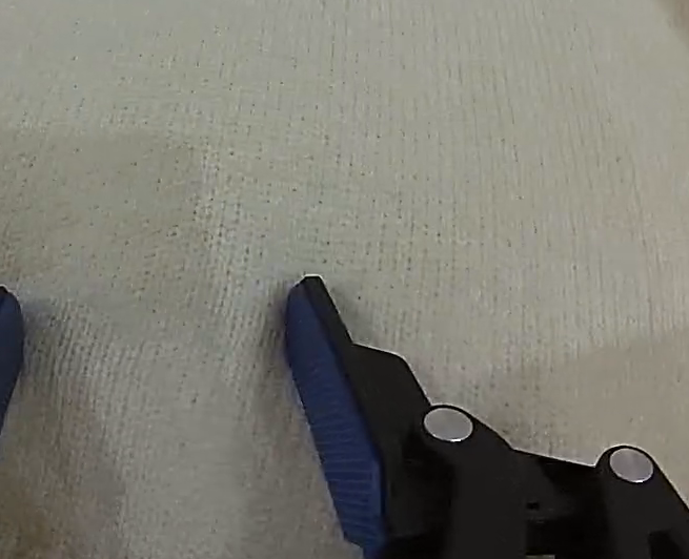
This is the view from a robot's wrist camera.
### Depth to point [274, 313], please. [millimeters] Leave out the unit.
112

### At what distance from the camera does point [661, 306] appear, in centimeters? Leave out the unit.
12.0

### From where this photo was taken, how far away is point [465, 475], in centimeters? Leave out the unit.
7.9

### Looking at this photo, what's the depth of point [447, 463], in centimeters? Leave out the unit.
8.0

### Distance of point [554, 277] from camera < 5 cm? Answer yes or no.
No.

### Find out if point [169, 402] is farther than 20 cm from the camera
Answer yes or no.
No.

